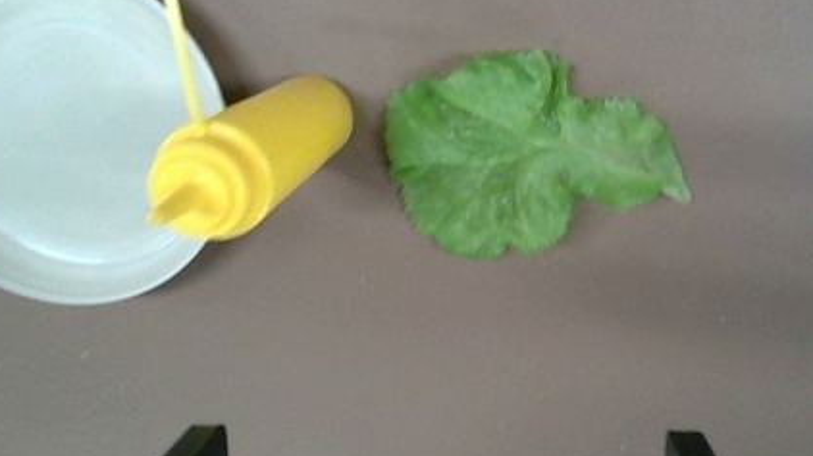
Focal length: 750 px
Prompt: Taking error as where the robot ended minus where it should be, in image x increasing rightward: if it should be at the leaf but ended at the yellow squeeze bottle seen at (224,168), is the error negative or positive?
[A] positive
[B] negative
Response: [B]

Prompt: Suppose the picture is spun 180°: on which side of the leaf does the yellow squeeze bottle seen at (224,168) land, right or left?
[A] right
[B] left
Response: [A]

Prompt: In a depth map from this camera where larger values mean farther, would the leaf have a smaller value than the yellow squeeze bottle seen at (224,168)?
[A] yes
[B] no
Response: [B]

